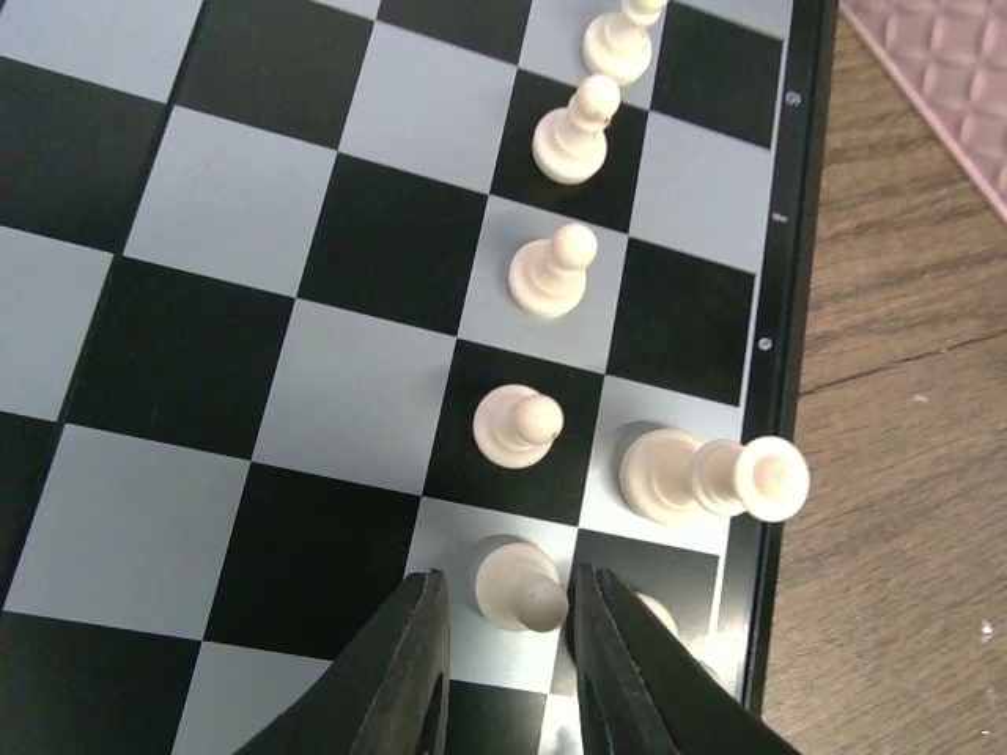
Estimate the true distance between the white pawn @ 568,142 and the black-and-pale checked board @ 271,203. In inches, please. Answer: about 2.4 in
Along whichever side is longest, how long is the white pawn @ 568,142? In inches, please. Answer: about 0.9 in
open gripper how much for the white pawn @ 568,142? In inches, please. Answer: about 0.5 in
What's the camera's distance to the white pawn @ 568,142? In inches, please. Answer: about 4.9 in
